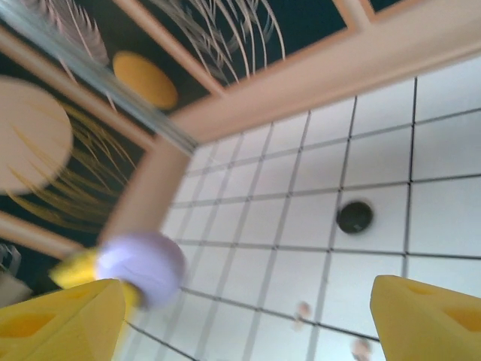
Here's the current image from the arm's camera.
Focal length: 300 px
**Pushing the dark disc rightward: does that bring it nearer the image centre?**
No

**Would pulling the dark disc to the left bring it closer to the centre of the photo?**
Yes

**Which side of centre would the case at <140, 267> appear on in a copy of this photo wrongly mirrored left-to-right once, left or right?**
Right

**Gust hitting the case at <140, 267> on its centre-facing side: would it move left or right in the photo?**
Left

